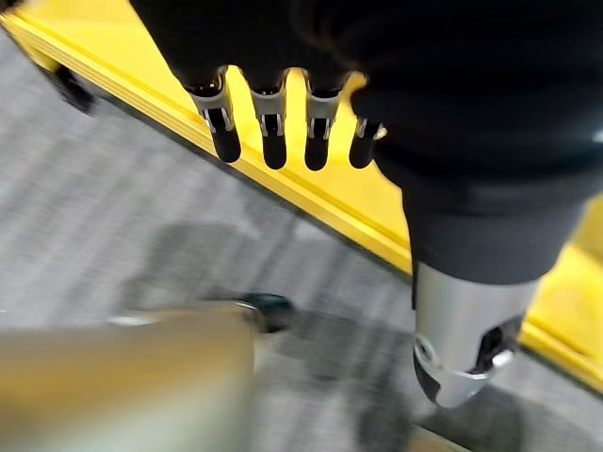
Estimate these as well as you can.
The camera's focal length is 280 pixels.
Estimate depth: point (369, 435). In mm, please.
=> It's 516 millimeters away.
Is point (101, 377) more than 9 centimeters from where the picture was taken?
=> yes
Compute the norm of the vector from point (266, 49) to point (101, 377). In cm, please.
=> roughly 20.6 centimeters
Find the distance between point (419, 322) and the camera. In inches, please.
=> 4.7 inches, roughly.
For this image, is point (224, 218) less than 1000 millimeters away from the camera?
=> yes
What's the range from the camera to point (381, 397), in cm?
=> Maybe 53.0 centimeters.
